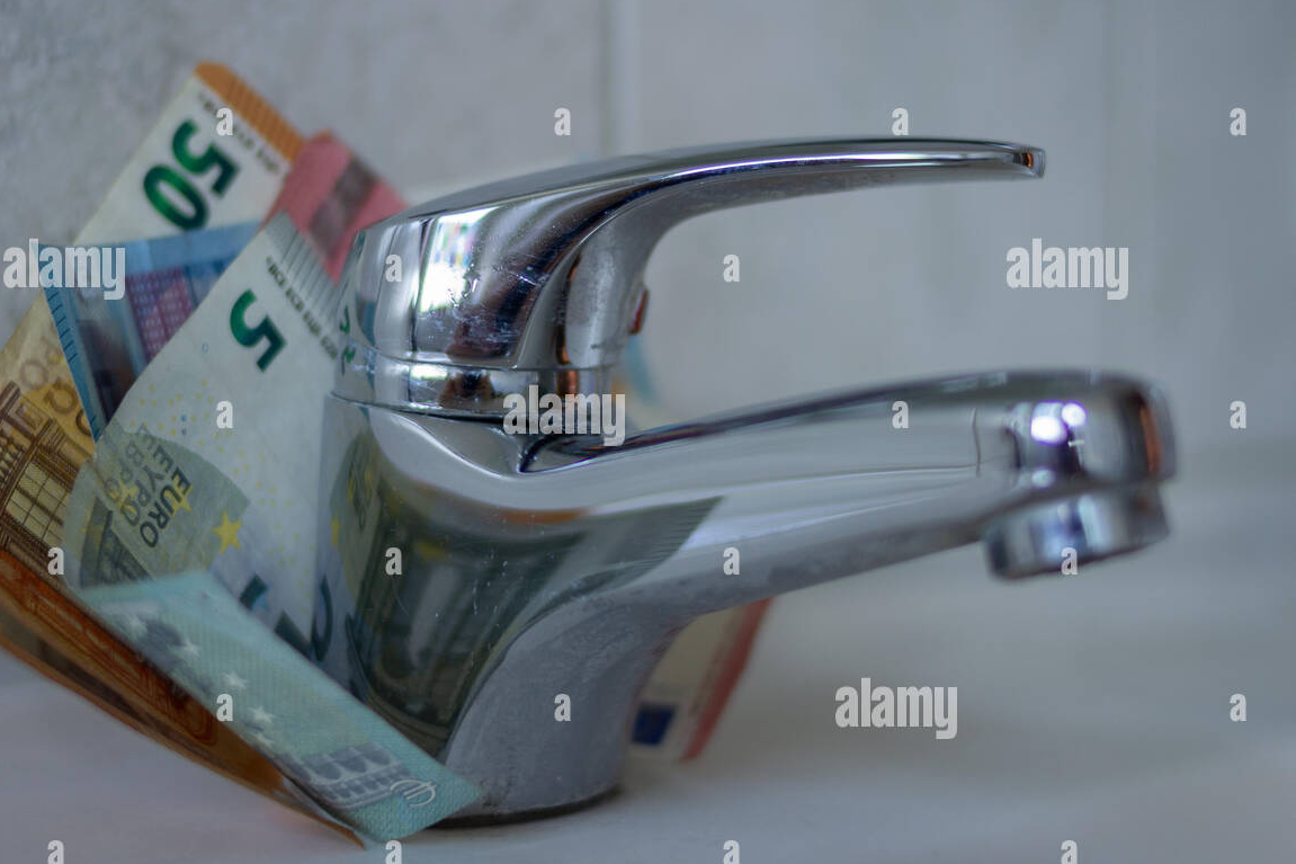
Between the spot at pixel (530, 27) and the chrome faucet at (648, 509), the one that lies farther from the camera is the spot at pixel (530, 27).
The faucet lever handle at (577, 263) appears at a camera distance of 14 inches.
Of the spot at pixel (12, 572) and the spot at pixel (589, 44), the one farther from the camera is the spot at pixel (589, 44).
